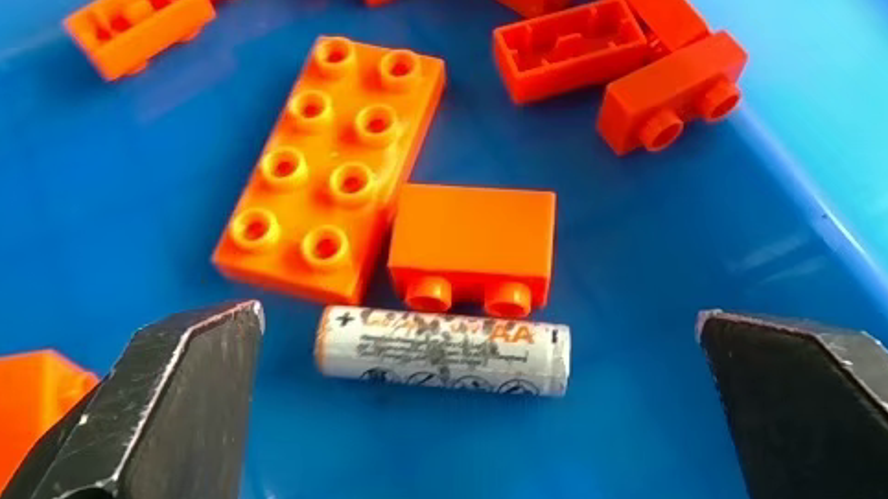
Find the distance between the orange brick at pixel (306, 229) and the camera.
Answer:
14.2 centimeters
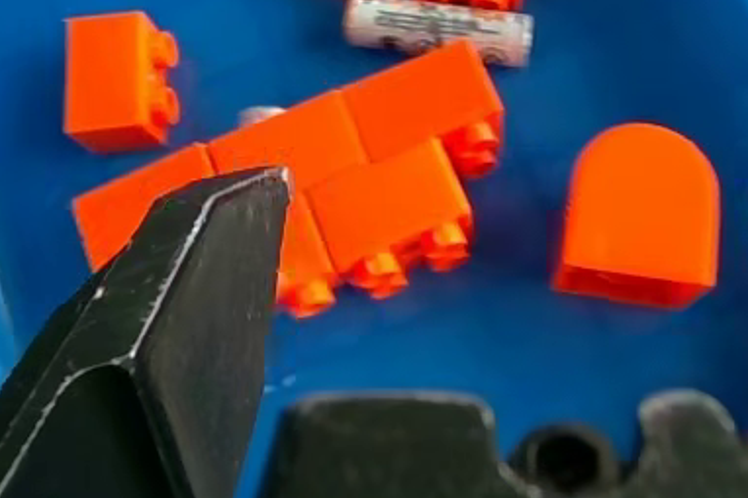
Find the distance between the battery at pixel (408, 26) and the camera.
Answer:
18.2 centimeters
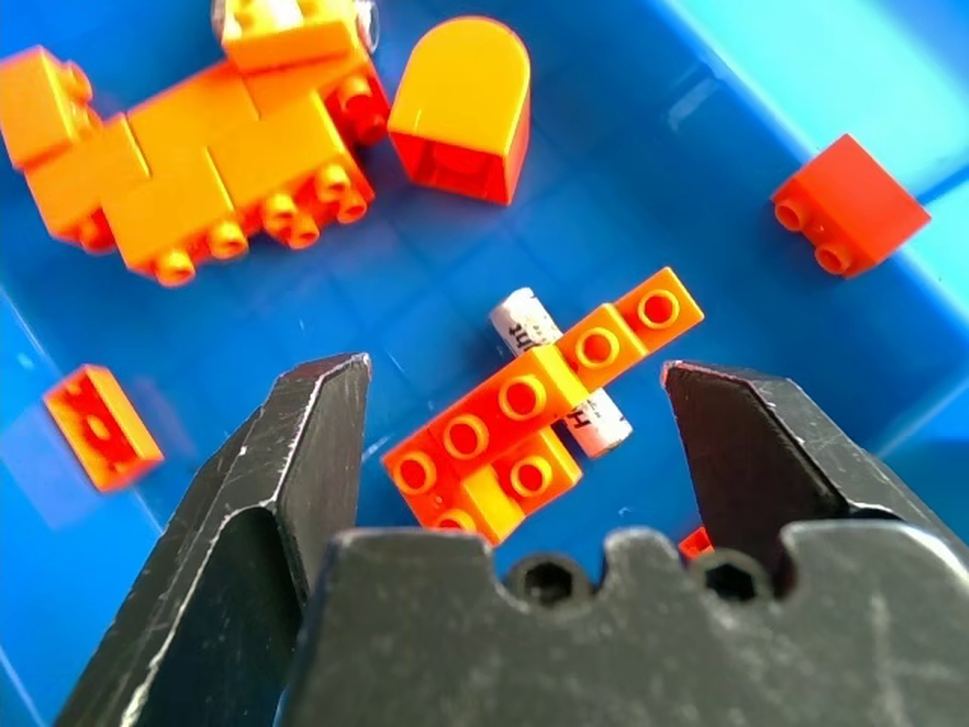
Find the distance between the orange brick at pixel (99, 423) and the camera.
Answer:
14.9 centimeters
